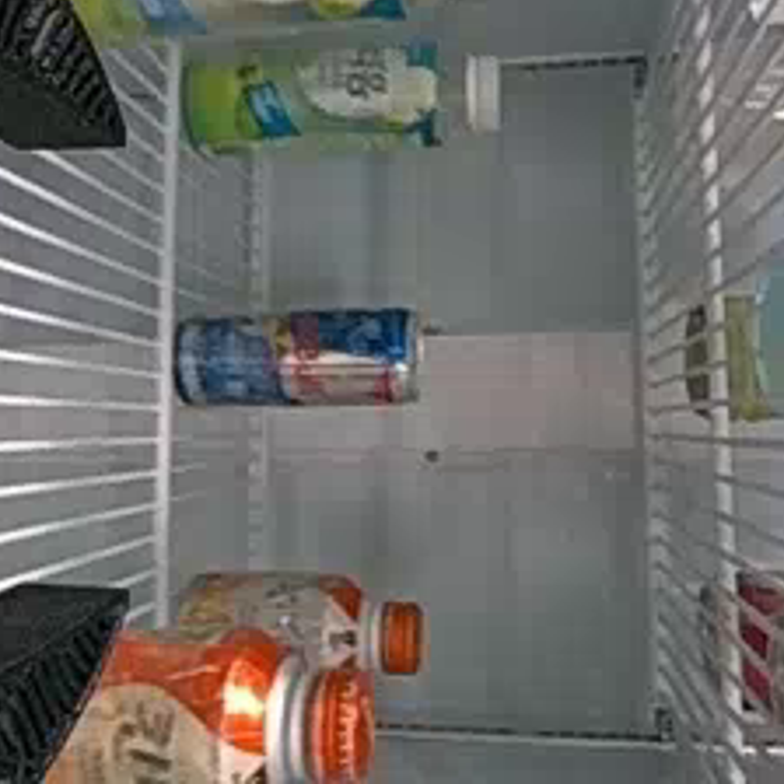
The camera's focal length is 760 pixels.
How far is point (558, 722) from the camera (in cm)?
52.1
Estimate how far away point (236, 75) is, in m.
0.417
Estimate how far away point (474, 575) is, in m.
0.547
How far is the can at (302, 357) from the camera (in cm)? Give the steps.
Actual size ≈ 13.0 cm
Opposite edges: (176, 357), (418, 357)
Size in the image = 418 − 176 = 242 px
Depth = focal length × actual size / size in the image = 760 × 13.0 / 242 = 40.8 cm
